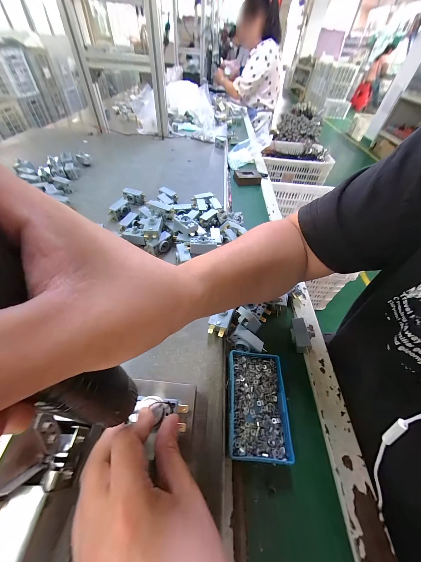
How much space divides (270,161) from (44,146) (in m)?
1.07

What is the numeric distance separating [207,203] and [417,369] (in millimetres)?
439

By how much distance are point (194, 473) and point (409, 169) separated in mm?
331

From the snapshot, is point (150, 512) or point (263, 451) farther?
point (263, 451)

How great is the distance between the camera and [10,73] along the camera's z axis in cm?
148.0

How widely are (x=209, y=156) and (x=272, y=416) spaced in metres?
0.78

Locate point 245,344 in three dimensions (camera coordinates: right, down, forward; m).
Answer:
(0.050, 0.089, 0.284)

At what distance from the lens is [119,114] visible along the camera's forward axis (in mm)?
990

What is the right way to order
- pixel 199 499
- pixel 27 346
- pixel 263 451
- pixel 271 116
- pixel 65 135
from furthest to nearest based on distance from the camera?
pixel 271 116
pixel 65 135
pixel 263 451
pixel 199 499
pixel 27 346

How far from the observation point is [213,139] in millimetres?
782

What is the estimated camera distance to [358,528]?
0.20 metres

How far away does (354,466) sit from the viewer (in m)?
0.23

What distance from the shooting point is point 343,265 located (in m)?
0.23

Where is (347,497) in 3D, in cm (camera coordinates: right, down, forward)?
(14.4, 22.8, 21.1)

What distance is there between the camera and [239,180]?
2.152 ft

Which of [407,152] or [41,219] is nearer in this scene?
[41,219]

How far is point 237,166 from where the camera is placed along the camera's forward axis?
0.73 meters

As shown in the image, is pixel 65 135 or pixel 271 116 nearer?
pixel 65 135

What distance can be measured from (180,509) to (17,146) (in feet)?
3.37

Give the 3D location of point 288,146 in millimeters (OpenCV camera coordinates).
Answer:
(546, -947, 1416)

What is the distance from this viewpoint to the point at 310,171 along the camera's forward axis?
1.24 m

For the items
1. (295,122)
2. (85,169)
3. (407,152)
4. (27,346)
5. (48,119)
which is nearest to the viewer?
(27,346)

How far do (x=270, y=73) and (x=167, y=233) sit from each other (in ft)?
5.64
